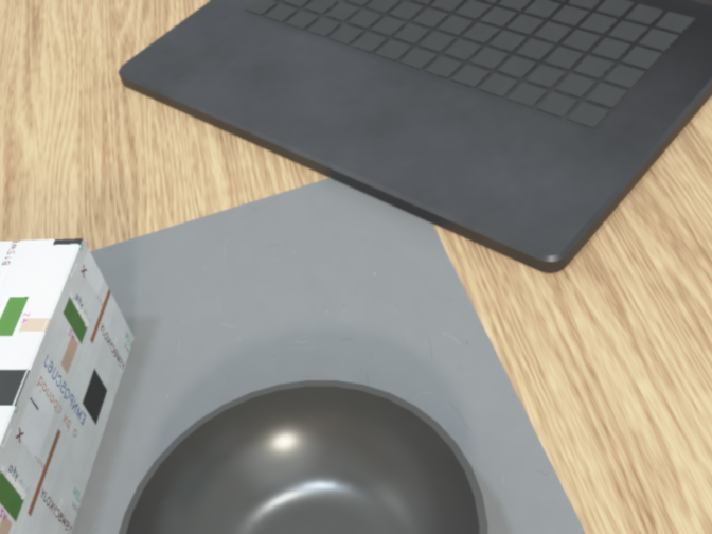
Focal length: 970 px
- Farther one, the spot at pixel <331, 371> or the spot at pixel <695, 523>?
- The spot at pixel <331, 371>.
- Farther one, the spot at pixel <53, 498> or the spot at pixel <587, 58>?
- The spot at pixel <587, 58>.
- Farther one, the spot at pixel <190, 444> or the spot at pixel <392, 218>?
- The spot at pixel <392, 218>.
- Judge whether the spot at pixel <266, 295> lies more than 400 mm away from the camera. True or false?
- True.
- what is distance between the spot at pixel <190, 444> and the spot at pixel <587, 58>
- 319 mm.
